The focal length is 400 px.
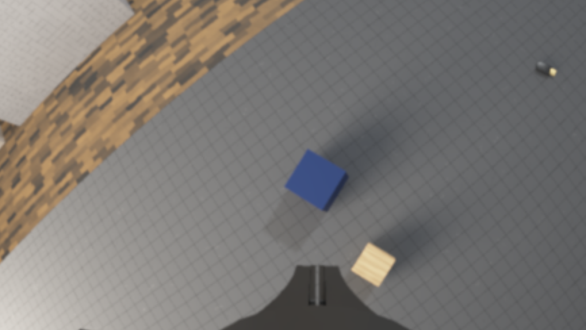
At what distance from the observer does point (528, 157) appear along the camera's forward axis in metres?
0.405

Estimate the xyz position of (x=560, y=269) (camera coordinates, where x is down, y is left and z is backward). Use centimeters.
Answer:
(12.6, -30.7, -37.6)

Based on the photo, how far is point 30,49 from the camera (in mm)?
1104

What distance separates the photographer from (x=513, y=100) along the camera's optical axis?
0.418 metres

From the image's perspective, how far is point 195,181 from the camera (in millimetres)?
485

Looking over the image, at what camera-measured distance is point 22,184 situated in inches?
51.12

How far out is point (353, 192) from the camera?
1.452 feet

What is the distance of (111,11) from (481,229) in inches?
51.90

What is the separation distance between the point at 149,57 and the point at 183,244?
966 millimetres

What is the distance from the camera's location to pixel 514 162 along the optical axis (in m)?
0.408

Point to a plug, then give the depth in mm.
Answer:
[544,69], 409 mm

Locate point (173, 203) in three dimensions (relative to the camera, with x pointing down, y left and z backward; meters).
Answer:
(0.049, 0.150, -0.487)

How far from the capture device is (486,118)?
0.423m

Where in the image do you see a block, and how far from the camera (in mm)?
(374, 264), 394 mm
